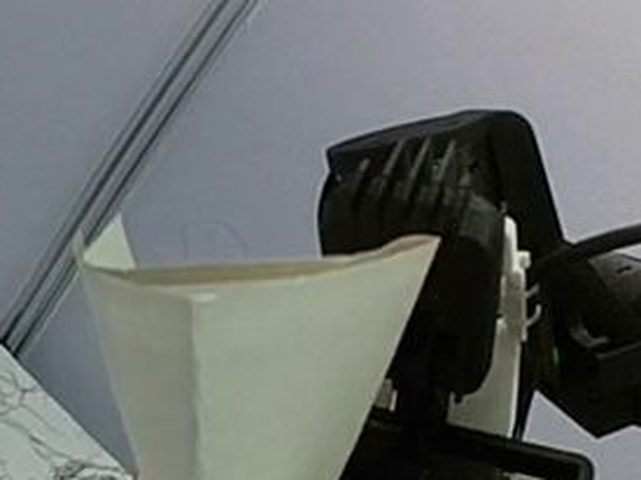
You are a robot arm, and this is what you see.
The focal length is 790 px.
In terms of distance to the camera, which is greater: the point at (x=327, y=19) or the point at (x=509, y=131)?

the point at (x=327, y=19)

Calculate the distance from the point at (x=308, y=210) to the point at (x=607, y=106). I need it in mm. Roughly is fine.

about 311 millimeters

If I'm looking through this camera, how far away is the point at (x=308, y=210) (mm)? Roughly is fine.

about 789 millimeters

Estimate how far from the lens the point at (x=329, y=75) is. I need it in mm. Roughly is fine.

about 811 millimeters

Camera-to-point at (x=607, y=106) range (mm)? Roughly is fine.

about 709 millimeters

